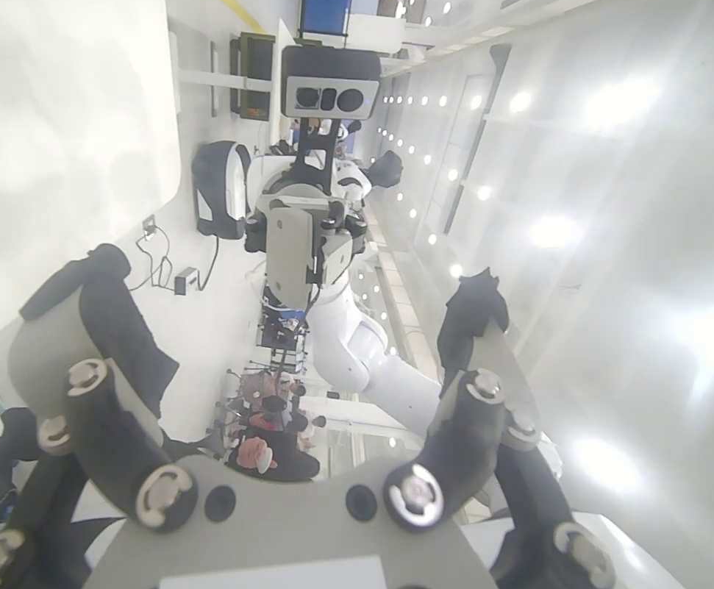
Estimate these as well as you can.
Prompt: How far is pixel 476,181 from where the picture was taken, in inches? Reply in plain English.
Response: In this image, the depth of pixel 476,181 is roughly 236.2 in.

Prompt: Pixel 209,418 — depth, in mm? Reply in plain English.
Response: The depth of pixel 209,418 is 3249 mm.

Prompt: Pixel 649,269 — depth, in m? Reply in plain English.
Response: The distance from the camera to pixel 649,269 is 3.984 m.

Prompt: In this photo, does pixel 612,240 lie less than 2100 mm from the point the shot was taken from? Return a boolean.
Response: false

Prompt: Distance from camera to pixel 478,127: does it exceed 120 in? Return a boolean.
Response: true

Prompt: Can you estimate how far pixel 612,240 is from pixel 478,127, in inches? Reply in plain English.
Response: Measured in 3D, the distance from pixel 478,127 to pixel 612,240 is 114.2 in.

